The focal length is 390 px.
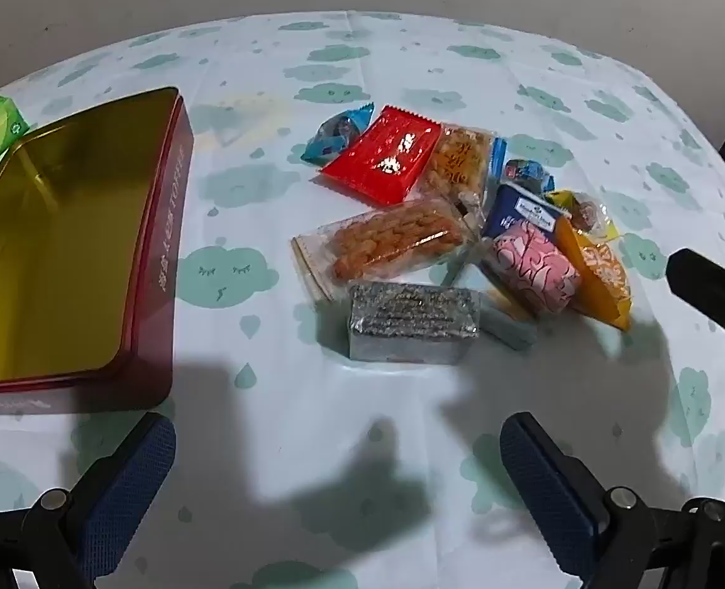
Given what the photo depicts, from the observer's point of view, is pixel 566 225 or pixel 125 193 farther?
pixel 125 193

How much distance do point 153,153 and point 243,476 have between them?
0.886 feet

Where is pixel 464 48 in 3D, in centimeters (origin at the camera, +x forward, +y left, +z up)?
(41.2, -13.5, 31.4)

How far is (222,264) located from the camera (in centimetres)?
22.3

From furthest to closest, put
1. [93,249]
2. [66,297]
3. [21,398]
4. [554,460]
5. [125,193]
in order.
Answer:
1. [125,193]
2. [93,249]
3. [66,297]
4. [21,398]
5. [554,460]

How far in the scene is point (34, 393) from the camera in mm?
131

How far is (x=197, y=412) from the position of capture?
17.6cm

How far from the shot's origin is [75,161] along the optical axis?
0.265 metres

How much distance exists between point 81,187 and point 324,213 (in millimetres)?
223

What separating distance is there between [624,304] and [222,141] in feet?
1.038

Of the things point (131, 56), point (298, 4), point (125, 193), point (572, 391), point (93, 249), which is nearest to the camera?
point (572, 391)

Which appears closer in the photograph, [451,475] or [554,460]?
[554,460]

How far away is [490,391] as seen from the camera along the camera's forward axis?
0.614 feet

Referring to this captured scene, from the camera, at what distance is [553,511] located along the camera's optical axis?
71 millimetres

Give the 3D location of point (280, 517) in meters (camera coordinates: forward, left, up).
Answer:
(0.152, 0.036, -0.101)

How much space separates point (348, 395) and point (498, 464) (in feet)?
0.270

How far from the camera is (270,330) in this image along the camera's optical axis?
0.201 meters

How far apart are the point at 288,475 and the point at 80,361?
0.145 metres

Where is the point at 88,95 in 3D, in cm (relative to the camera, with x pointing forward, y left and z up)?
(36.3, 35.1, 26.5)

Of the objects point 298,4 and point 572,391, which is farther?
point 298,4

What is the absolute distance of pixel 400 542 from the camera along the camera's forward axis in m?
0.147

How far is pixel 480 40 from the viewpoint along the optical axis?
0.437 metres

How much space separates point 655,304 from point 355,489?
0.236 meters
